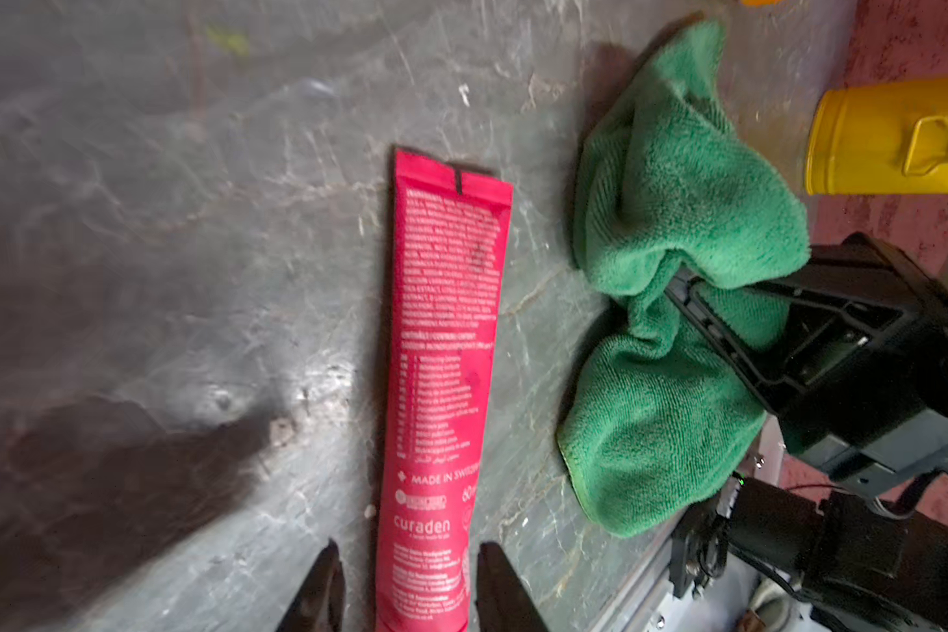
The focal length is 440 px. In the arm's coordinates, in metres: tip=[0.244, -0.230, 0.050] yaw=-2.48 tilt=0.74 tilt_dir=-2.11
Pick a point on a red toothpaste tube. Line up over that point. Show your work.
Red toothpaste tube: at (451, 225)
Where the gripper would land: (324, 484)
Error right in the image ≈ 0.037 m
Error up in the image ≈ 0.067 m
Image right, in the arm's axes = (cos(yaw), sin(yaw)) = (cos(-2.48), sin(-2.48)) = (-0.789, -0.614)
Image up, in the arm's axes = (-sin(yaw), cos(yaw)) = (0.614, -0.789)
Move = error right × image right + error up × image up = 0.037 × (-0.789, -0.614) + 0.067 × (0.614, -0.789) = (0.012, -0.076) m
New position = tip + move = (0.244, -0.230) + (0.012, -0.076) = (0.256, -0.306) m
Distance to move = √(0.012² + (-0.076)²) = 0.077 m
Already lined up (within 0.02 m)? 0.077 ≥ 0.02, so no
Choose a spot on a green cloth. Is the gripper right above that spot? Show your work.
Green cloth: at (681, 195)
Where the gripper would land: (324, 484)
Error right in the image ≈ 0.116 m
Error up in the image ≈ 0.076 m
Image right, in the arm's axes = (cos(yaw), sin(yaw)) = (cos(-2.48), sin(-2.48)) = (-0.789, -0.614)
Image up, in the arm's axes = (-sin(yaw), cos(yaw)) = (0.614, -0.789)
Move = error right × image right + error up × image up = 0.116 × (-0.789, -0.614) + 0.076 × (0.614, -0.789) = (-0.045, -0.131) m
New position = tip + move = (0.244, -0.230) + (-0.045, -0.131) = (0.199, -0.361) m
Distance to move = √((-0.045)² + (-0.131)²) = 0.139 m
Lined up (within 0.02 m)? 0.139 ≥ 0.02, so no
